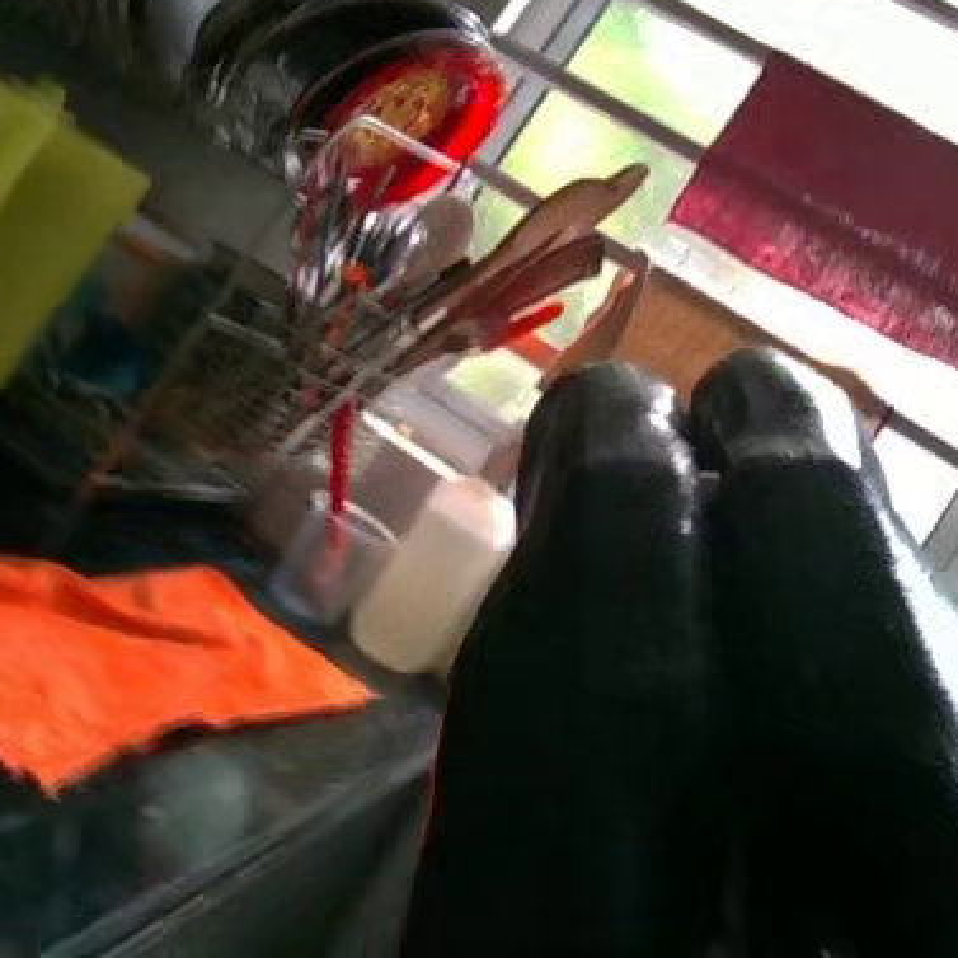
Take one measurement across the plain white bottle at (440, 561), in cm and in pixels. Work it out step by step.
Actual span ≈ 14.9 cm
Opposite edges: (387, 667), (482, 481)
Apparent span = sqrt((482 - 387)^2 + (667 - 481)^2) = 209 px
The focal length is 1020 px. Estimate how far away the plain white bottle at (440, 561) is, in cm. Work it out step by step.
Distance = focal length * actual span / apparent span = 1020 * 14.9 / 209 = 72.7 cm
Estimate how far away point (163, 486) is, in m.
0.682
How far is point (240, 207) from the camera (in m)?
0.823
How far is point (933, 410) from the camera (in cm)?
78.2
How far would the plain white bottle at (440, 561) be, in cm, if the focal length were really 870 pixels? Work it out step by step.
Distance = focal length * actual span / apparent span = 870 * 14.9 / 209 = 62.0 cm
